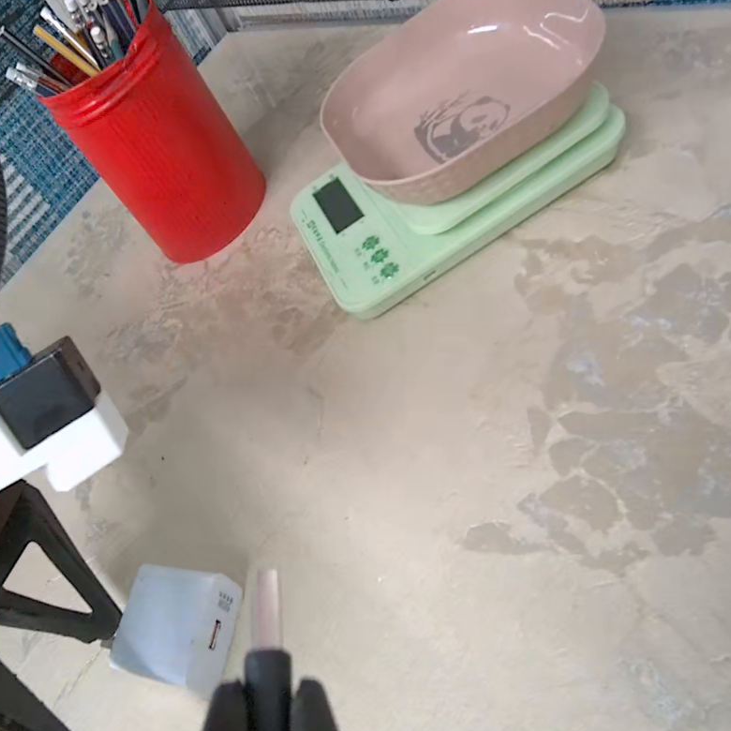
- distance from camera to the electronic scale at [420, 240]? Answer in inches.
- 14.7 in.
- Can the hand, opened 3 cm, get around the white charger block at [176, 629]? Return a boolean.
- False
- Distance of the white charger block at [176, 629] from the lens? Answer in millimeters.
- 314 mm.
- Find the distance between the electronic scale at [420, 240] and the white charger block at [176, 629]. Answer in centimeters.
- 24.1 cm.
